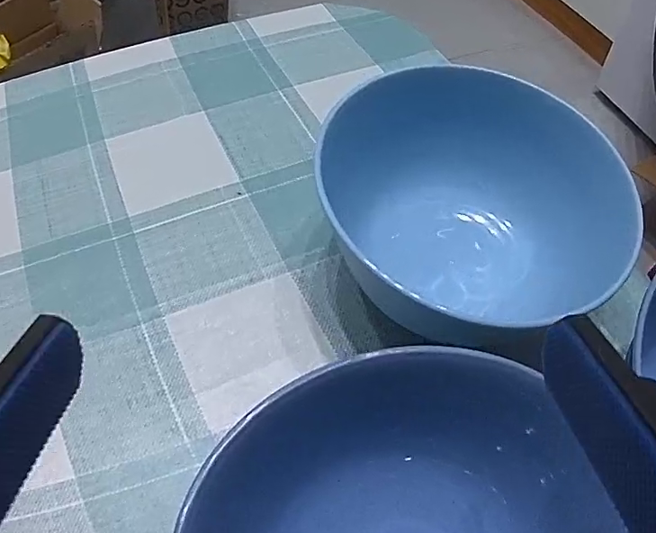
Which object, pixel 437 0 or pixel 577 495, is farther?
pixel 437 0

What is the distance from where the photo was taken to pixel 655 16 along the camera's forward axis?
89.0 cm

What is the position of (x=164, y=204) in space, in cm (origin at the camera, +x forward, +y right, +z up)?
(34.0, -10.4, 3.7)

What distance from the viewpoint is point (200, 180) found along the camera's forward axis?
0.352m

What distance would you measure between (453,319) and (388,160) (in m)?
0.134

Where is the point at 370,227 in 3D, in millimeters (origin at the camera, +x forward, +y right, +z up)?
(319, 24, 22)

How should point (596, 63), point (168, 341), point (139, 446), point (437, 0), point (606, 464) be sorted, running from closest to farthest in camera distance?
1. point (606, 464)
2. point (139, 446)
3. point (168, 341)
4. point (596, 63)
5. point (437, 0)

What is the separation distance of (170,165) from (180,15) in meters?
0.831

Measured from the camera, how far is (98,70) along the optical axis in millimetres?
406

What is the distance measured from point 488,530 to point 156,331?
0.197 m

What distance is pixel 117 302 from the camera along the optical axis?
0.299m

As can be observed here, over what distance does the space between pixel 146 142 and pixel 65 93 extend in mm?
97

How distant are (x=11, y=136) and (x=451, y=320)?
0.341 m

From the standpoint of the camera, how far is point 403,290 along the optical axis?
21.7 centimetres

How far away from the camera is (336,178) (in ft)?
0.902

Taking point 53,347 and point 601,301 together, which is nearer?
point 53,347

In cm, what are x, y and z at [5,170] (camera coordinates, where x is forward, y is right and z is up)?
(34.2, -23.0, 5.9)

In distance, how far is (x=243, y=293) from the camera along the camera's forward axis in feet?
1.020

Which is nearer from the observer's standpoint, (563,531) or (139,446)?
(563,531)

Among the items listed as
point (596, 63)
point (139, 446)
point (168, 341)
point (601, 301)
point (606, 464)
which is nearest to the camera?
point (606, 464)

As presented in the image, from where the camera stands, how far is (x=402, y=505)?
233 millimetres

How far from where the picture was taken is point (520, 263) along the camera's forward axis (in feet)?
1.045

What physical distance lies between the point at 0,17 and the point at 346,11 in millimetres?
603
